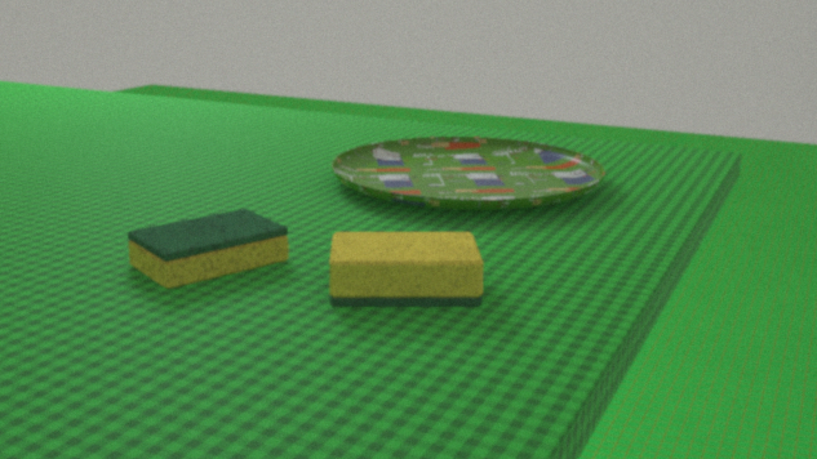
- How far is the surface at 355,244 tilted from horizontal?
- 0°
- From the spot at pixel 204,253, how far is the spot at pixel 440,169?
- 355 mm
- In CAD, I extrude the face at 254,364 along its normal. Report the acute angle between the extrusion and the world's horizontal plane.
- 90°
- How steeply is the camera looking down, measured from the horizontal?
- 18°
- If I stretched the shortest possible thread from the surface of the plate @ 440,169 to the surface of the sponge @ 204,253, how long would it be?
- 130 mm
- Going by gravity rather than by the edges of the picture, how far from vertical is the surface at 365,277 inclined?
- 0°
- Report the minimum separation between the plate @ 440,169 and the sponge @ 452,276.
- 122 mm
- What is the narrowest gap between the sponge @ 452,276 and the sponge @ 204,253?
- 43 mm
